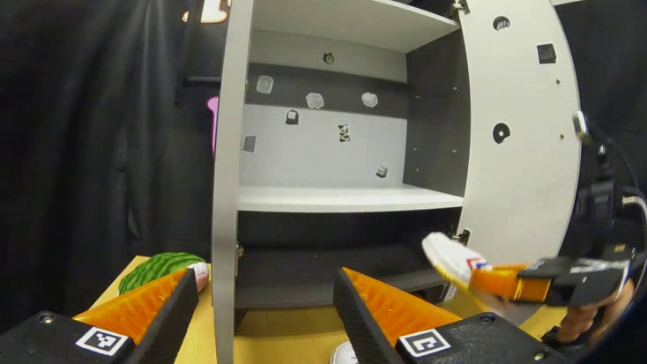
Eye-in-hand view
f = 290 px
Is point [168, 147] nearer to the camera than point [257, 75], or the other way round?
point [257, 75]
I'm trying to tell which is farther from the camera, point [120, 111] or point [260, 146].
point [120, 111]
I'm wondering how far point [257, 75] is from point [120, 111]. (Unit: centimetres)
about 62.9 cm
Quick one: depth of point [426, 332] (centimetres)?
about 8.2 cm
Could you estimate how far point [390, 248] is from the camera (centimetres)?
about 72.4 cm
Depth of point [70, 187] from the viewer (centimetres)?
about 59.8 cm
